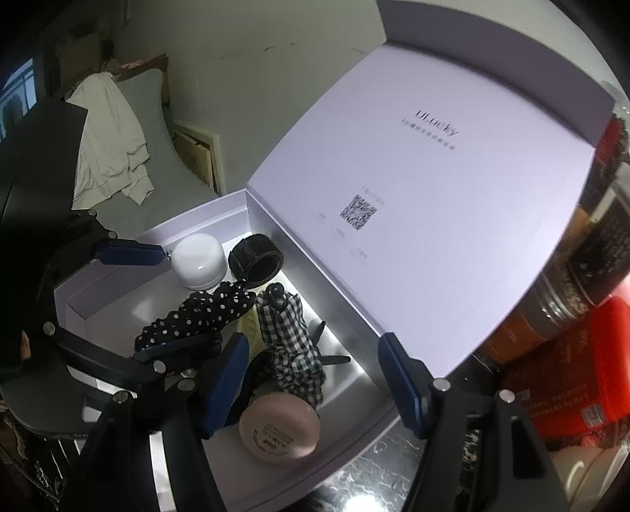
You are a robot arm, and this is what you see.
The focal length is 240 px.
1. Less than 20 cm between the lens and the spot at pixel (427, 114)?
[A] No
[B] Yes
B
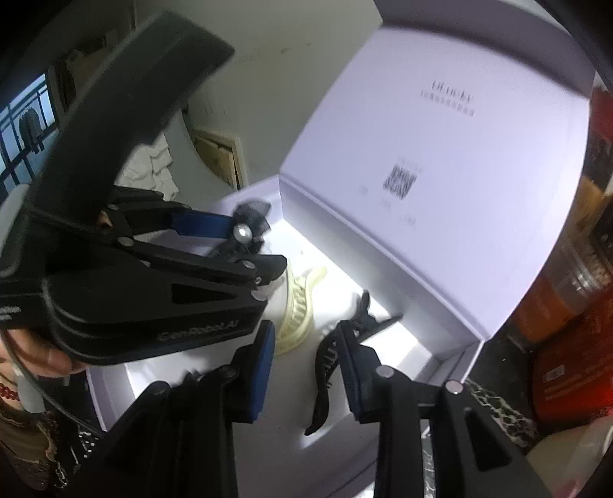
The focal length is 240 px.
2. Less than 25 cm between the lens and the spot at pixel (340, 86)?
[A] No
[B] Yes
B
